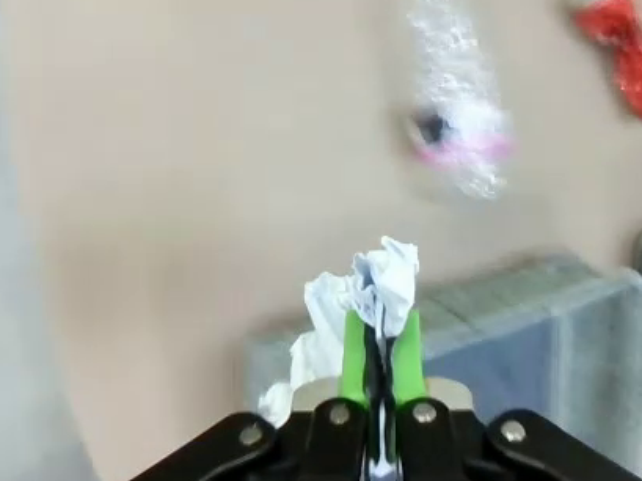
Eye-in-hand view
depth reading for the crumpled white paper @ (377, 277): 14.7 cm
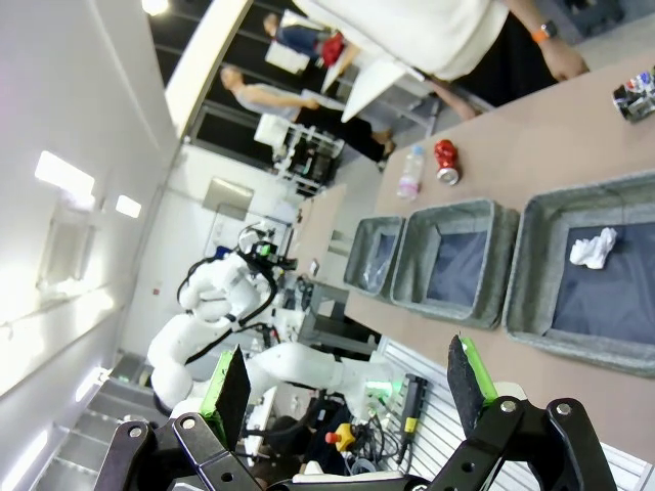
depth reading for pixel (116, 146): 307.2 cm
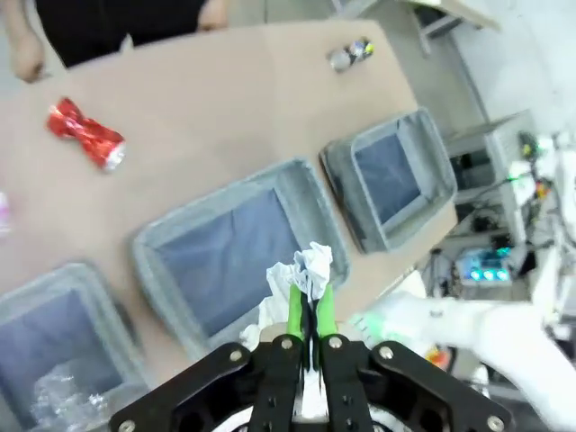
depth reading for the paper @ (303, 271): 14.7 cm
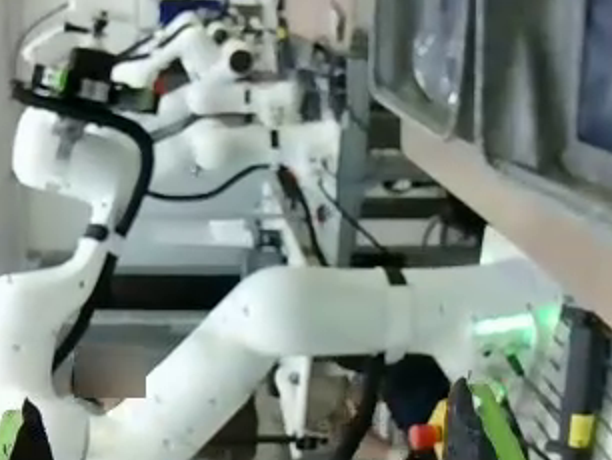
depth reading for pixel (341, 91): 186.3 cm
